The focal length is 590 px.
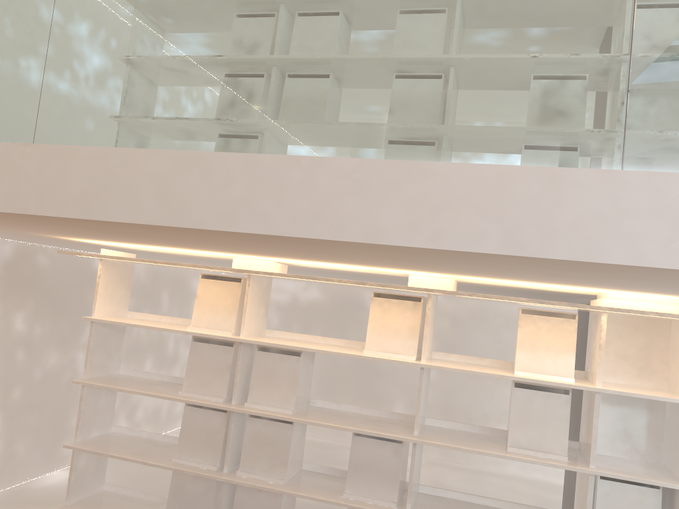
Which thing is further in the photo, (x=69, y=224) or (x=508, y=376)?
(x=508, y=376)

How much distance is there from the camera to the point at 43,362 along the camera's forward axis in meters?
4.60

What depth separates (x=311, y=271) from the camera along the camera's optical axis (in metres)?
3.77

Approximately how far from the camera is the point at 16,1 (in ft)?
6.71

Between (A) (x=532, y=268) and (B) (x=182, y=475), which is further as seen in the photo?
(B) (x=182, y=475)

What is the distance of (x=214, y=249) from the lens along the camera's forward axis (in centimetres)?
256

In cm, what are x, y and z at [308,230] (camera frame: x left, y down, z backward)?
(8, -6, -156)

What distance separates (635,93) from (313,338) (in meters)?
2.04

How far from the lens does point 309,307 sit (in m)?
7.14

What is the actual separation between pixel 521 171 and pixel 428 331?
1.36 meters

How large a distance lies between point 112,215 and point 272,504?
176cm

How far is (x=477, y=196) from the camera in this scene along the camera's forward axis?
146 cm

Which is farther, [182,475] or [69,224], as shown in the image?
[182,475]

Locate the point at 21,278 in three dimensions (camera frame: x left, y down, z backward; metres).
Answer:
(2.33, 0.17, -4.32)

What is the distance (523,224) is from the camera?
1421mm

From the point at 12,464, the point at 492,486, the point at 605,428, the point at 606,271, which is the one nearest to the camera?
the point at 606,271

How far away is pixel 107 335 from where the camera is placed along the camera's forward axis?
326 cm

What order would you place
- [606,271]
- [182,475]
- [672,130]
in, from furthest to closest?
1. [182,475]
2. [606,271]
3. [672,130]

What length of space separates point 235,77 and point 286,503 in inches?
81.5

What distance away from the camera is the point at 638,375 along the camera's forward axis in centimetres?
268

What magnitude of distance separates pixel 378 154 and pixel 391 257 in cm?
39

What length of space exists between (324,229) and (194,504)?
2019mm

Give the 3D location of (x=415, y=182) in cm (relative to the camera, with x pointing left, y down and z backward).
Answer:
(-19, -18, -150)
